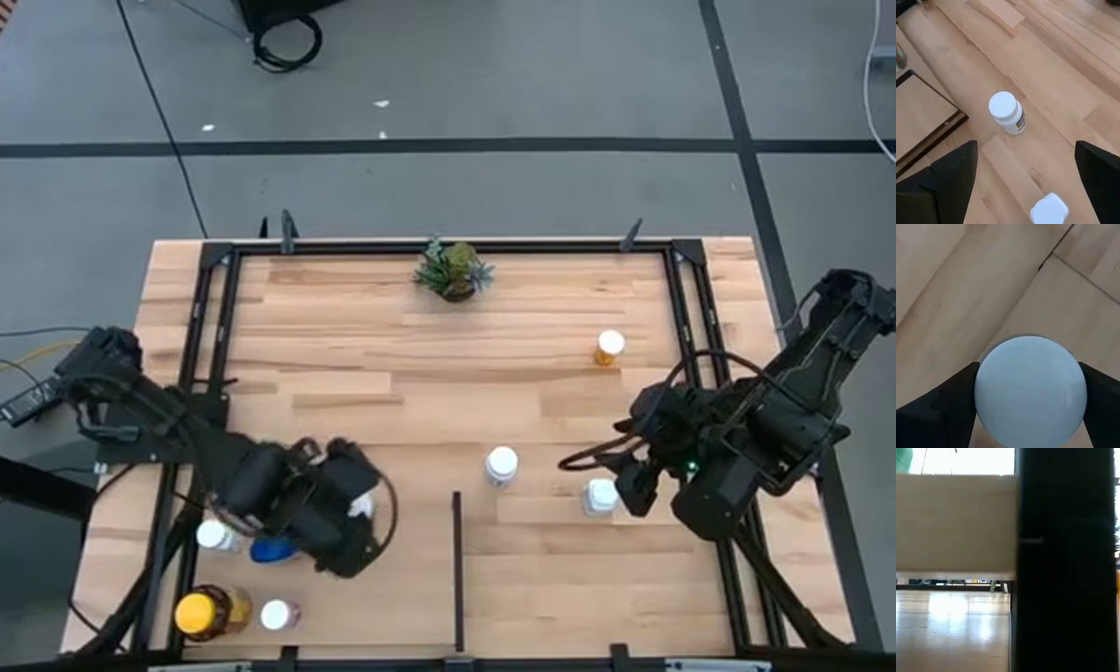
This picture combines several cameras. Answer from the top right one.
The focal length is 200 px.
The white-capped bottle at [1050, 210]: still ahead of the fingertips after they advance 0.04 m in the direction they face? yes
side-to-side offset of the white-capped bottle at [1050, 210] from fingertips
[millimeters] Roughly 40 mm to the right for the white-capped bottle at [1050, 210].
